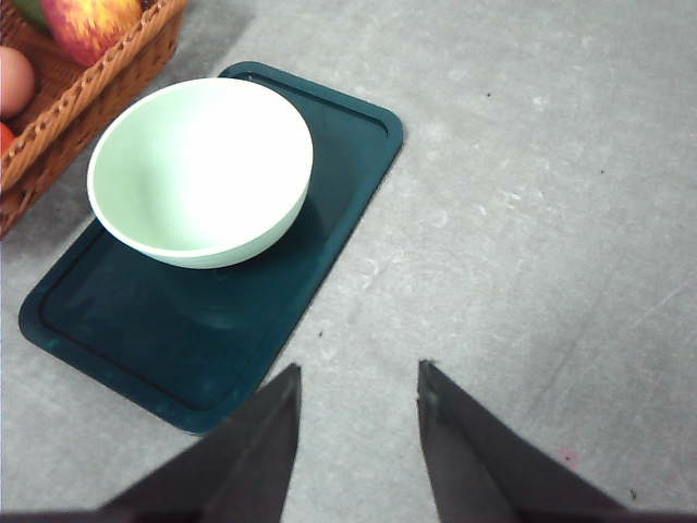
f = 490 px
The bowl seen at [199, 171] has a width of 132 mm.
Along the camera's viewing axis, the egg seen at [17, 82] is 375 mm out.
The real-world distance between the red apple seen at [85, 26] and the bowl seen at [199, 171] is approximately 135 mm.
